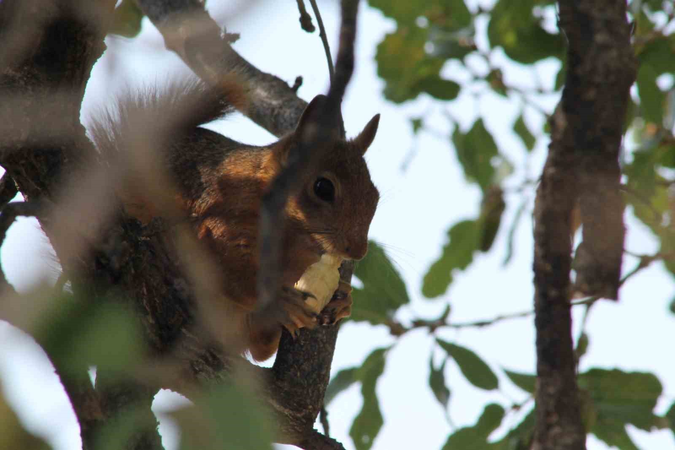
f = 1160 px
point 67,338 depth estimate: 0.37 meters.
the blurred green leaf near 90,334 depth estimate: 0.36 meters.
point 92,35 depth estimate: 0.52 meters.
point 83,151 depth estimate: 0.52 meters.
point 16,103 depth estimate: 0.51 meters.
